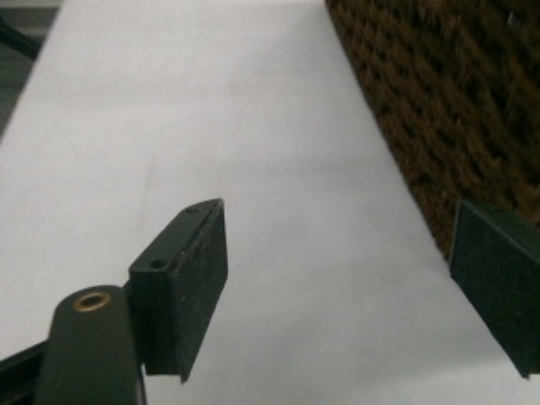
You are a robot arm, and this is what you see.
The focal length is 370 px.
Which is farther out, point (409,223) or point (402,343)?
Point (409,223).
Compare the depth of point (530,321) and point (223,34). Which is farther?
That would be point (223,34).
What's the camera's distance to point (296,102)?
Depth: 8.8 inches.
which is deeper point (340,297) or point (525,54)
Probably point (340,297).
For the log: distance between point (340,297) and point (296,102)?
Estimated: 4.9 inches.
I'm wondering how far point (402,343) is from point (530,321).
They're about 3.0 inches apart.
